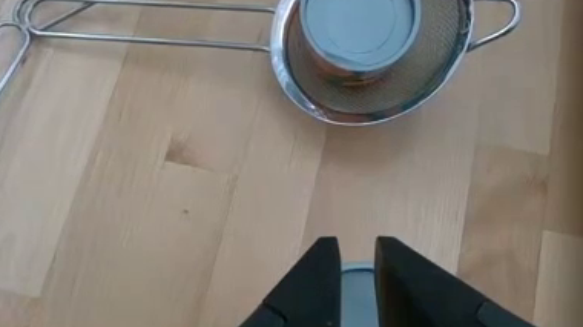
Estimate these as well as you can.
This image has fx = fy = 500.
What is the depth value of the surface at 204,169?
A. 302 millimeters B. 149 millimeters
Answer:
A. 302 millimeters
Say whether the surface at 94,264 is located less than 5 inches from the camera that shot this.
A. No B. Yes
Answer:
A. No
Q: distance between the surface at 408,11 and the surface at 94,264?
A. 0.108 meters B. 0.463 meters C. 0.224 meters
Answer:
C. 0.224 meters
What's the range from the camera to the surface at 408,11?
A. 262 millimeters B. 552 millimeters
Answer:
A. 262 millimeters
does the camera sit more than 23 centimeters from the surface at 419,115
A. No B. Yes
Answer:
B. Yes
